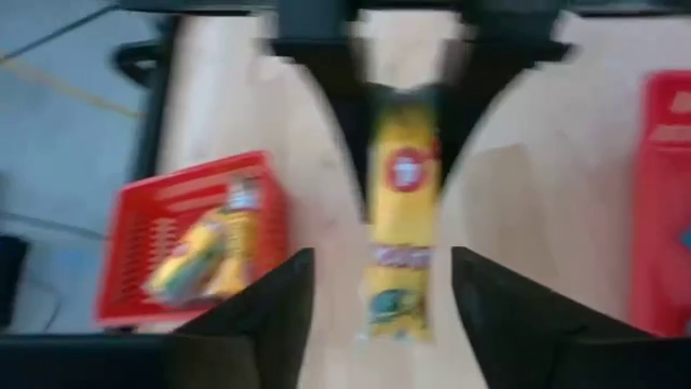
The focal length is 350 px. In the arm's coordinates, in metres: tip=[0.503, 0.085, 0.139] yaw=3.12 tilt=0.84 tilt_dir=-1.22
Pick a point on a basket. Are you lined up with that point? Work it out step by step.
Basket: at (164, 201)
Spot straight below the gripper: (387, 264)
Offset right in the image ≈ -0.229 m
Offset up in the image ≈ 0.097 m
Image right, in the arm's axes = (cos(yaw), sin(yaw)) = (cos(3.12), sin(3.12)) = (-1.000, 0.022)
Image up, in the arm's axes = (-sin(yaw), cos(yaw)) = (-0.022, -1.000)
Move = offset right · image right + offset up · image up = -0.229 · (-1.000, 0.022) + 0.097 · (-0.022, -1.000) = (0.227, -0.102) m
Goal = tip + move = (0.503, 0.085) + (0.227, -0.102) = (0.730, -0.017) m
Distance to move = √(0.227² + (-0.102)²) = 0.249 m
Lined up (within 0.02 m)? 0.249 ≥ 0.02, so no
